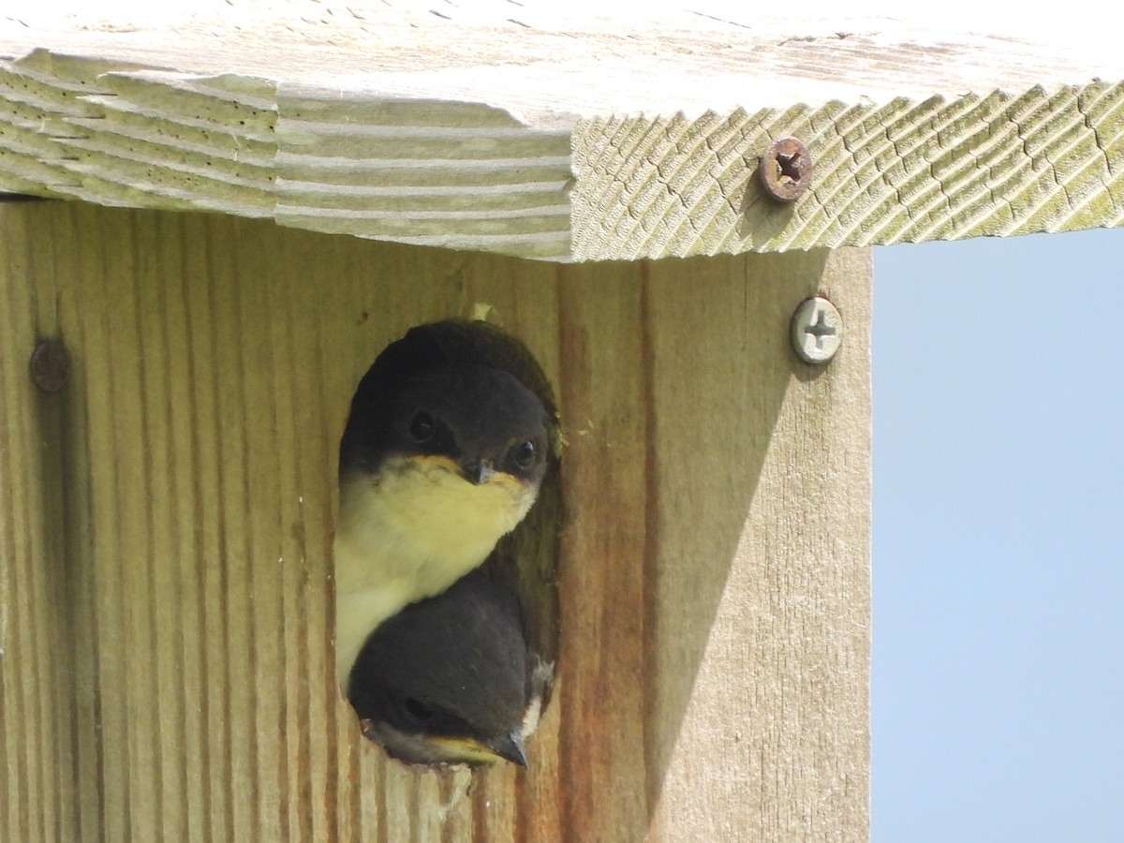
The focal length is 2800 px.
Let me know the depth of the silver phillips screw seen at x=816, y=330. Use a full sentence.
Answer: Measured from the camera, the silver phillips screw seen at x=816, y=330 is 0.345 meters away.
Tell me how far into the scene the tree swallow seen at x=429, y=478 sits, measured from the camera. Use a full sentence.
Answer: The z-distance from the camera to the tree swallow seen at x=429, y=478 is 0.383 meters.
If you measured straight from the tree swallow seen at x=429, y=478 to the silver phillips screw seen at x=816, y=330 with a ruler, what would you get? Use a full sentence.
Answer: A string stretched from the tree swallow seen at x=429, y=478 to the silver phillips screw seen at x=816, y=330 would measure 0.065 meters.
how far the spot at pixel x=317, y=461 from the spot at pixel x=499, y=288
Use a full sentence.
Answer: In the real scene, the spot at pixel x=317, y=461 and the spot at pixel x=499, y=288 are separated by 0.030 meters, point to point.
